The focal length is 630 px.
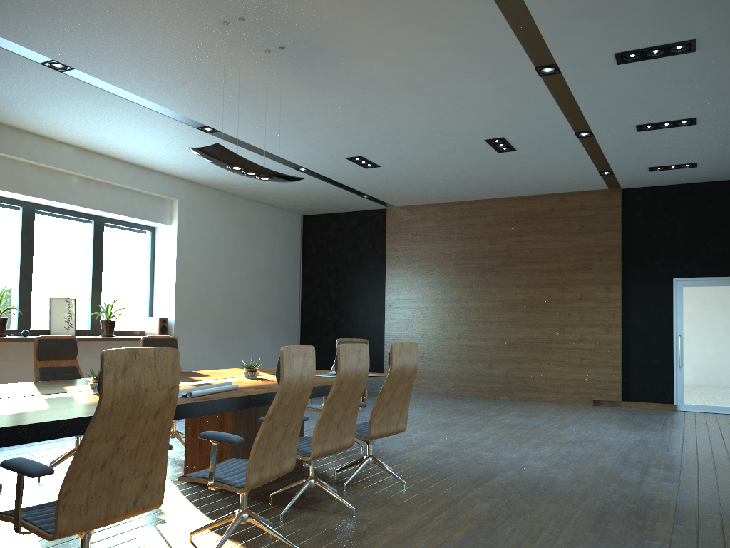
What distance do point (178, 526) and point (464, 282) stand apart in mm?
8835

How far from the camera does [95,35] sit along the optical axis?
17.9 feet

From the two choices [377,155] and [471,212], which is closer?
[377,155]

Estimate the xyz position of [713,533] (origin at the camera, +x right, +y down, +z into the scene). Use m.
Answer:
(2.14, 1.42, 3.89)

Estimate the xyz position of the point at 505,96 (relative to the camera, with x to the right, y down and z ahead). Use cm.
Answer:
(149, -219, 670)

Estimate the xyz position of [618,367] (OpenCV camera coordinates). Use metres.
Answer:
(4.26, 1.09, 10.62)

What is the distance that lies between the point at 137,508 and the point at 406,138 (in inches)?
253

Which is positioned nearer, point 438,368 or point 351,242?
point 438,368

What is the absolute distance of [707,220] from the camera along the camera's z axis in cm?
1019

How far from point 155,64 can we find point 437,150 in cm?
402

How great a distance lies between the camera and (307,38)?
5435mm

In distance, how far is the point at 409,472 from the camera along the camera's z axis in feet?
17.9

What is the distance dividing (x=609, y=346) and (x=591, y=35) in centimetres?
656

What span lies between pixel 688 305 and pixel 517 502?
23.8ft

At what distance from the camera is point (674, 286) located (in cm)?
1035

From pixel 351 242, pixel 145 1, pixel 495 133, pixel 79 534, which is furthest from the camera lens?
pixel 351 242

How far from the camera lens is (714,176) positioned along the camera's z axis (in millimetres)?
9890

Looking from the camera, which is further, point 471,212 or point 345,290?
point 345,290

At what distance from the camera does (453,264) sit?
12.1m

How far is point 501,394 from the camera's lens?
11509mm

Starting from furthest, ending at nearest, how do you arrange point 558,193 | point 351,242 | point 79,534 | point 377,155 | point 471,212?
point 351,242 → point 471,212 → point 558,193 → point 377,155 → point 79,534

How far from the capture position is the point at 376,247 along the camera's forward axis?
42.6 ft

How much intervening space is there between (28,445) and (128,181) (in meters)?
4.69
